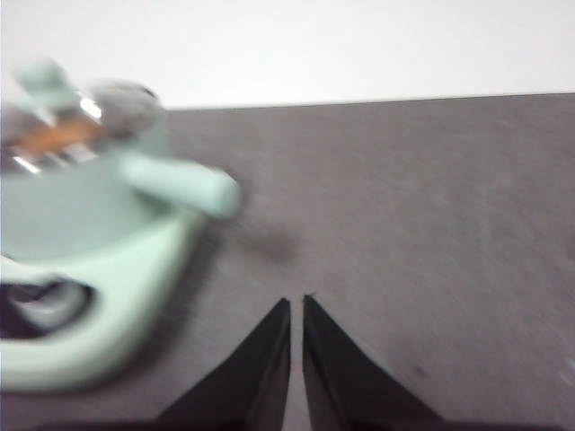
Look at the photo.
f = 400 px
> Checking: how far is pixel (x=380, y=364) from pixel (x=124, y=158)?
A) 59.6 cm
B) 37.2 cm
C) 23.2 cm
C) 23.2 cm
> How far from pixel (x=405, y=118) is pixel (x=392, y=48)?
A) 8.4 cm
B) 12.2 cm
B) 12.2 cm
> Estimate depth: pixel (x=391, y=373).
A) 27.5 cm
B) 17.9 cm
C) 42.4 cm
A) 27.5 cm
